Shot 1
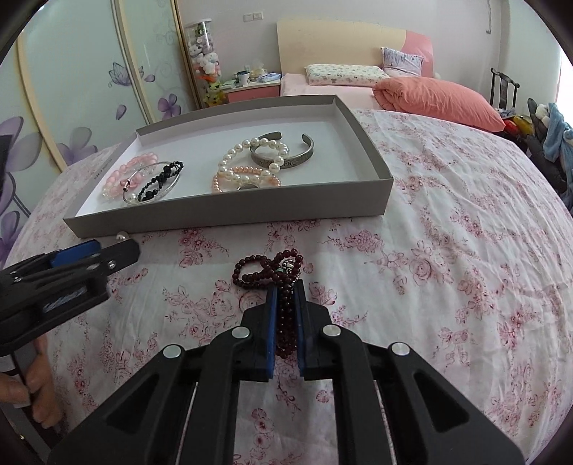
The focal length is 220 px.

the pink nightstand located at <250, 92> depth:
156.3 centimeters.
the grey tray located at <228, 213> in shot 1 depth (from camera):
15.2 centimeters.
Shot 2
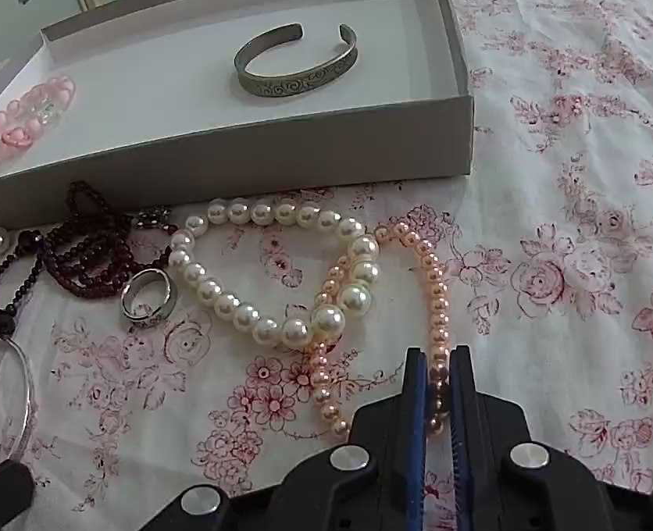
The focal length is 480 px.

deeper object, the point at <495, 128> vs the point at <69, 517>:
The point at <495, 128>.
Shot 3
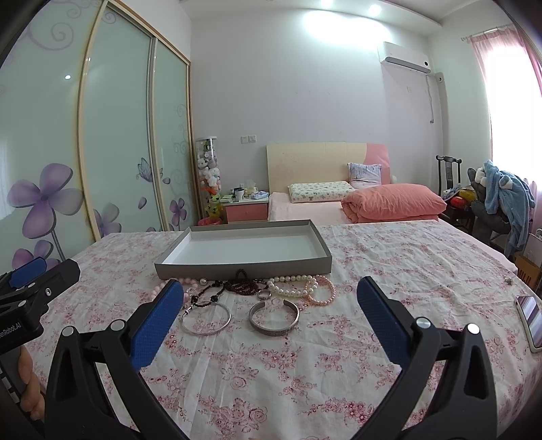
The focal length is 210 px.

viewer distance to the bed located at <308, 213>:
165.6 centimeters.
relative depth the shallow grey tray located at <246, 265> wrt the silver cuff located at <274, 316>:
7.7 centimeters.
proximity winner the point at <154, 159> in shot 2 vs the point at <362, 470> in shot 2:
The point at <362, 470> in shot 2.
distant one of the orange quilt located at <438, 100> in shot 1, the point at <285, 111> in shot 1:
The orange quilt located at <438, 100> in shot 1.
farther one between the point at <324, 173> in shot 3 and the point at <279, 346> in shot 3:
The point at <324, 173> in shot 3.
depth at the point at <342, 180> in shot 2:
17.1 centimeters.
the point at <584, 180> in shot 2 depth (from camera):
15.6 centimeters.
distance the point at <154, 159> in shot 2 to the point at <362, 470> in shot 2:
13.5 centimeters.
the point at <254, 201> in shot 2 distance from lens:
17.9 centimeters.
